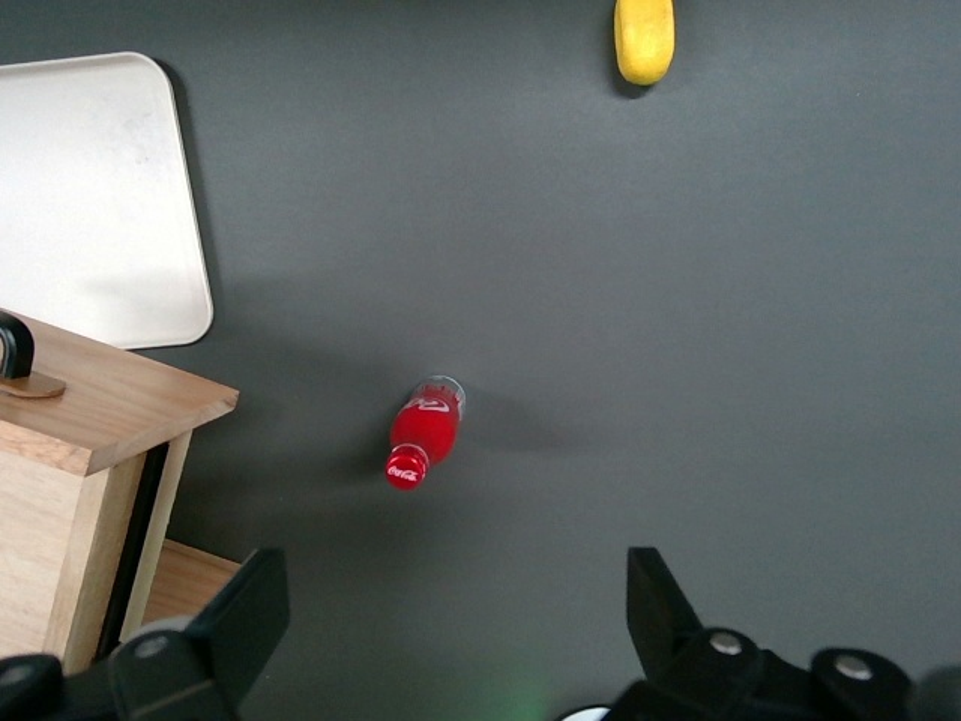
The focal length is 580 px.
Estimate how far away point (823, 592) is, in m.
0.63
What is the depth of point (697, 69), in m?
0.53
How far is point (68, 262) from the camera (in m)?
0.57
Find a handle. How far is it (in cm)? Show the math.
Pixel: (15, 334)
Endpoints: (17, 319), (17, 377)
Size in the image = 377 − 319 = 58 px
Physical size ≈ 3.1 cm
Distance = focal length × physical size ÷ size in the image = 580 × 3.1 ÷ 58 = 31.0 cm
